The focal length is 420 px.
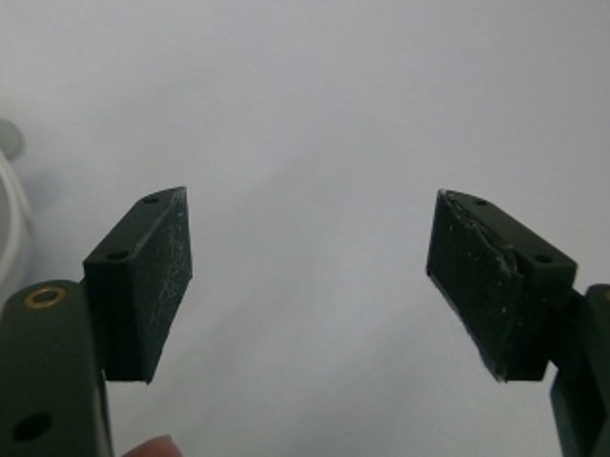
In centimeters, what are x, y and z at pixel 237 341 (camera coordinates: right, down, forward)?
(-2.8, 4.7, 17.0)

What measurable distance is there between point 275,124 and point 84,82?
97 mm

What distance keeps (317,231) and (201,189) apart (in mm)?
57

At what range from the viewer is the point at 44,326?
2.52 inches

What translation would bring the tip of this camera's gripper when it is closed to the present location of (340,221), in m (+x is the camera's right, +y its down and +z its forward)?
(0.017, 0.001, 0.087)

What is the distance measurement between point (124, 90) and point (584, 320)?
0.206 metres

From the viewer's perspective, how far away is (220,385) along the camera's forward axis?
16.3cm

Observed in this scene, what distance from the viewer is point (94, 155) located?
0.186m

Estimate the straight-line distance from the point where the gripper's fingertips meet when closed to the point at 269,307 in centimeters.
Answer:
8.0

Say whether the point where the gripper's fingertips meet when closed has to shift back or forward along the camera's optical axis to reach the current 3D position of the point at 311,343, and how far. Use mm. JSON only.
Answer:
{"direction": "forward", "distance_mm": 67}

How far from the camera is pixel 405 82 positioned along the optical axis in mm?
230

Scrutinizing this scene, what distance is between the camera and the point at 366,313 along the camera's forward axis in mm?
183

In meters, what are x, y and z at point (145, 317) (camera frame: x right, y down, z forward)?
(-0.031, 0.017, 0.080)

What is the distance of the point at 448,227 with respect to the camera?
0.102 meters

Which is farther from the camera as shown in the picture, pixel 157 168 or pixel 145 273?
pixel 157 168

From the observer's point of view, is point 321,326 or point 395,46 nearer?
point 321,326

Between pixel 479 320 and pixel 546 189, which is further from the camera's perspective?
pixel 546 189

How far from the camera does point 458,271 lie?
97mm

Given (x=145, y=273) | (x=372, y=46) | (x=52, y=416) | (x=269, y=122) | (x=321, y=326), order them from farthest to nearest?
(x=372, y=46), (x=269, y=122), (x=321, y=326), (x=145, y=273), (x=52, y=416)

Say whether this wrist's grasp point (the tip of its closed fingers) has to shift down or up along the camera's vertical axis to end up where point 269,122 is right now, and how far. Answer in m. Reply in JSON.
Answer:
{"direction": "up", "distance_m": 0.049}

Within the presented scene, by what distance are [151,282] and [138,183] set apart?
0.380 ft

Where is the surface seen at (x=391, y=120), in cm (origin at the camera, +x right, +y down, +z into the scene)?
(4.5, -5.6, 21.9)

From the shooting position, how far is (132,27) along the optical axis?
216mm

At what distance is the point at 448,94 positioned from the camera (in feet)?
0.759

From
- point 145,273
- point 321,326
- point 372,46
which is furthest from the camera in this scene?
point 372,46

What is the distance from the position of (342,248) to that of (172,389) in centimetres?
9.3

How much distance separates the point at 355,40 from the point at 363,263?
0.132m
